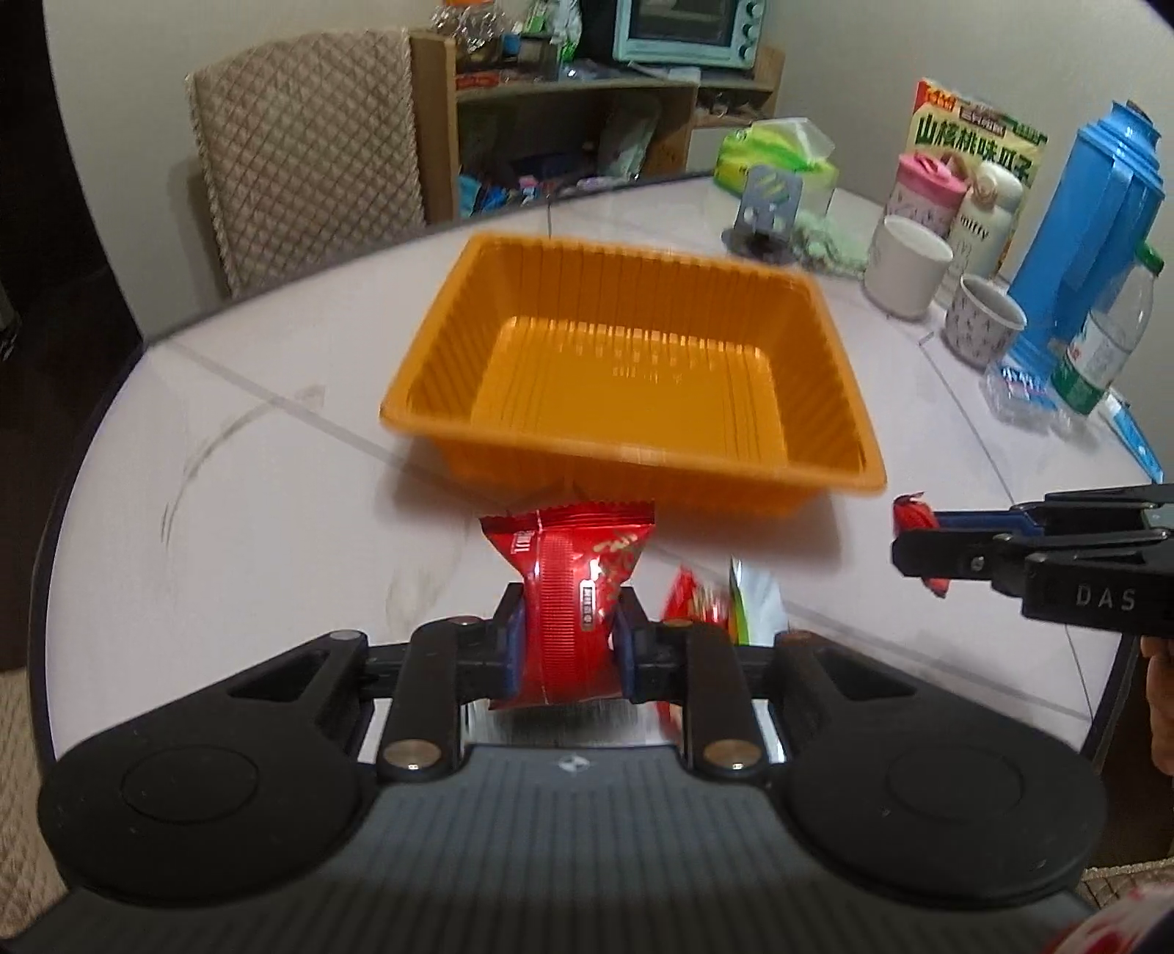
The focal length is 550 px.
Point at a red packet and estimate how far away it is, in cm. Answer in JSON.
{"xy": [572, 555], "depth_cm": 14.5}
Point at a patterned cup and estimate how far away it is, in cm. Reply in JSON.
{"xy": [984, 319], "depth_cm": 40.7}
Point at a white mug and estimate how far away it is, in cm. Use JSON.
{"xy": [910, 260], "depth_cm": 43.8}
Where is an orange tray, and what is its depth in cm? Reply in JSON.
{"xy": [613, 372], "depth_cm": 39.9}
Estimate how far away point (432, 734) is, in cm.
6.5
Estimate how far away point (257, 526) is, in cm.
29.8
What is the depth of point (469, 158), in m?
1.188
